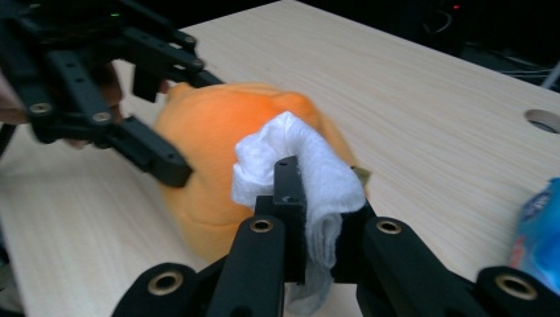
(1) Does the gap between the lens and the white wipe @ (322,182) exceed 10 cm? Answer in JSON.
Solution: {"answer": false}
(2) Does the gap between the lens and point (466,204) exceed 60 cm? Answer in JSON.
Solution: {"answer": false}
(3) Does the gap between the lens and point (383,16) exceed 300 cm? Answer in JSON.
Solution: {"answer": false}
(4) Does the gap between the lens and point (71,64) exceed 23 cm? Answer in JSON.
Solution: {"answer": false}
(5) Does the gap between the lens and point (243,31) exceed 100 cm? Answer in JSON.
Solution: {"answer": false}
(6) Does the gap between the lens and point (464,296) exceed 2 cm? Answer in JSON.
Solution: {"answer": true}
